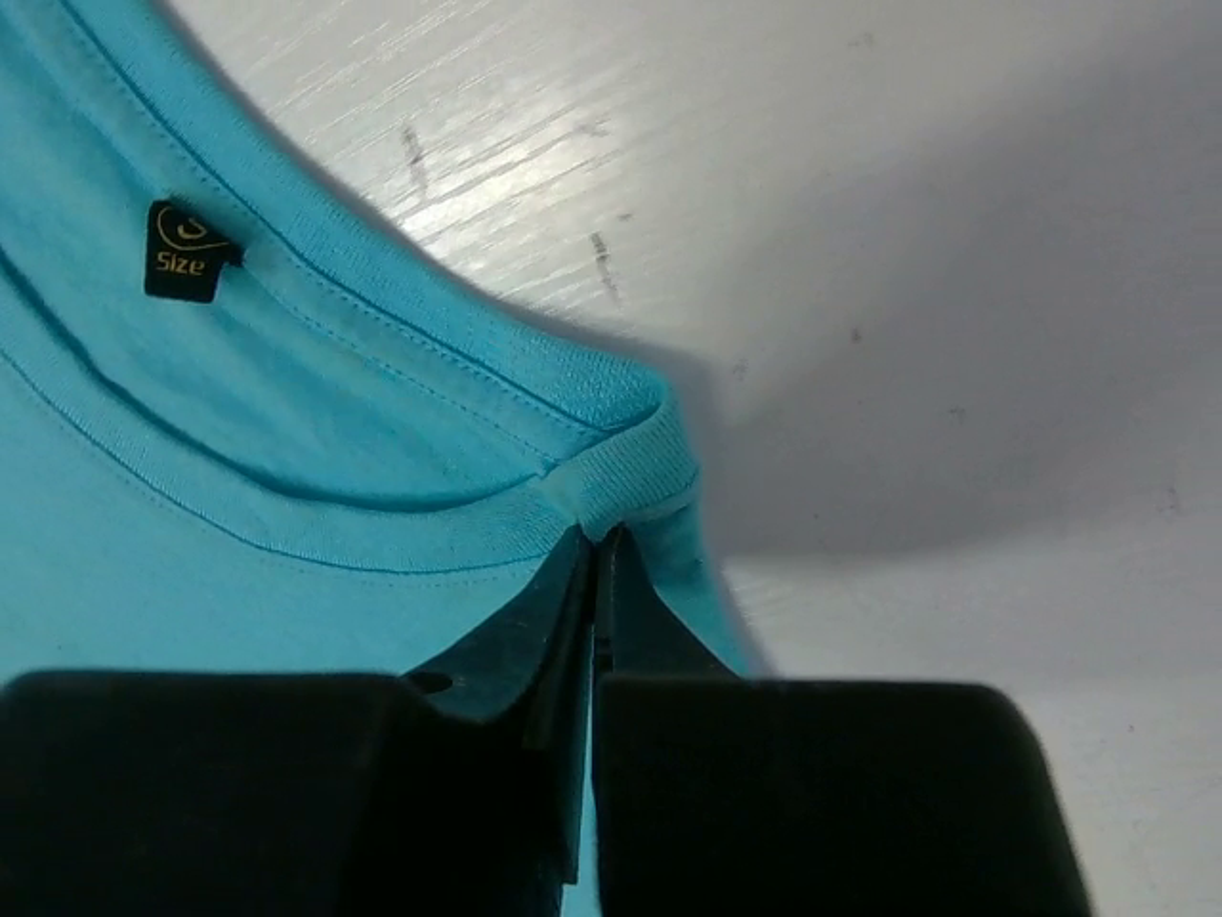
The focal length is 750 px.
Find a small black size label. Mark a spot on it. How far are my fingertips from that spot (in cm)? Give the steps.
Where the fingertips would meet: pixel (599, 548), depth ≈ 14.9 cm
Small black size label: pixel (184, 255), depth ≈ 13.3 cm
Ahead = object depth − fingertip depth = 13.3 − 14.9 = -1.6 cm
Right of the fingertips ≈ -7.4 cm
Down from the fingertips ≈ -5.4 cm
Total distance = √(ahead² + right² + down²) = √((-1.6)² + (-7.4)² + (-5.4)²) = 9.3 cm
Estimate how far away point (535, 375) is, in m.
0.133
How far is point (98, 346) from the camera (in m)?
0.159
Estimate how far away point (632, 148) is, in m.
0.114
